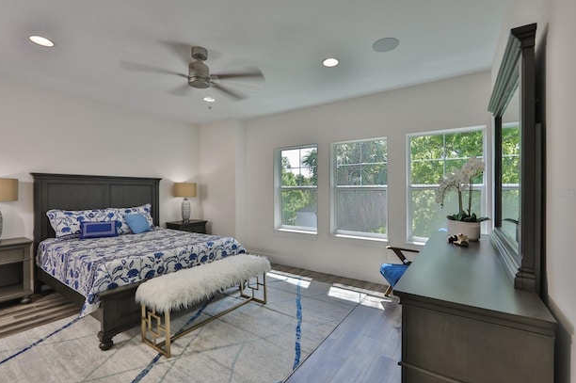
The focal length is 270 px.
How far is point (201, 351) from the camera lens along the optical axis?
7.38ft

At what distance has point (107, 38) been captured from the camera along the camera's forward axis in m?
2.39

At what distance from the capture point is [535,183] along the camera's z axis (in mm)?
1073

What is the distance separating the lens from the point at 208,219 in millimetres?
5521

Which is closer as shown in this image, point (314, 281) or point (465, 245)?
point (465, 245)

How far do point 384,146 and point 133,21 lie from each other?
3205 mm

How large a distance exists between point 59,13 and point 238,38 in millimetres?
1352

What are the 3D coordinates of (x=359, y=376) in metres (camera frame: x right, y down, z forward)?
(0.52, 1.35, 1.95)

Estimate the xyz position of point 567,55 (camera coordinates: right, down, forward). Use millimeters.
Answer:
(915, -444, 885)

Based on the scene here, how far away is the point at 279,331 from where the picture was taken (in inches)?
101

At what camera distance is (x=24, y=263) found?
3.21 m

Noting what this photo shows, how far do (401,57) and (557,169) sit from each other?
223 cm

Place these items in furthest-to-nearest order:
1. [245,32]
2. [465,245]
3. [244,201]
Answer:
1. [244,201]
2. [245,32]
3. [465,245]

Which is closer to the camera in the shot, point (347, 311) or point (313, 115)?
point (347, 311)

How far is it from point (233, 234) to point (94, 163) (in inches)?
98.4

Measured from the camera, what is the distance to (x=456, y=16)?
2.11 metres

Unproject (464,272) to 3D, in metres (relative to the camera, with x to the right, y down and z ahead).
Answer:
(0.82, 0.38, 1.26)

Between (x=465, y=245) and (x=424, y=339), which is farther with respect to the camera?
(x=465, y=245)

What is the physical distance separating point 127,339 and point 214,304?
93 cm

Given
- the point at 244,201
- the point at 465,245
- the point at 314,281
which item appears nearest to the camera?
the point at 465,245

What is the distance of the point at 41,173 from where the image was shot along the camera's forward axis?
356 centimetres

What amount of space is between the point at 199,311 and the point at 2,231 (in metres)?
2.67

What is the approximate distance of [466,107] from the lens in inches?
125
